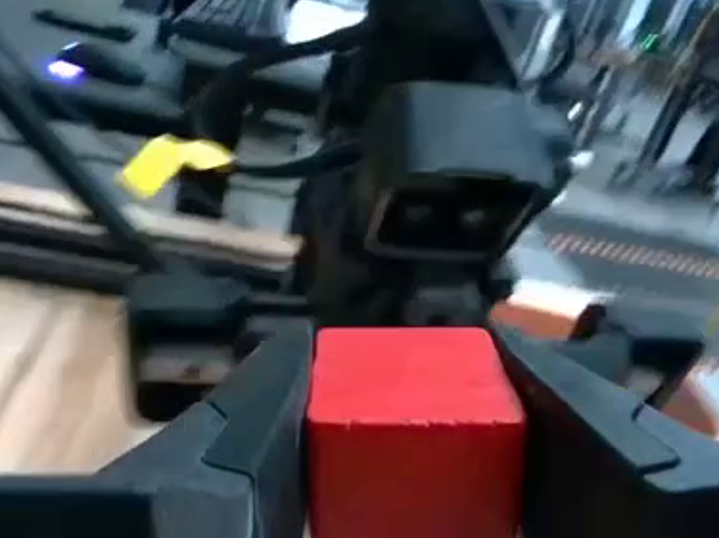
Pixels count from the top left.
Comparing pixel <25, 378> and pixel <209, 54>, the smaller distance from the camera belongs to pixel <25, 378>.
Depth-wise, pixel <313, 473> exceeds pixel <716, 523> by 3.1 centimeters.
From the viewpoint of this photo, pixel <418, 360> is 9.6 centimeters away.
Looking through the camera, pixel <409, 517> is about 8.8 centimeters away.
The z-distance from the camera to pixel <499, 502> is 8.8 centimeters.
From pixel <25, 378> to pixel <313, 473> it is 42.8 centimeters.
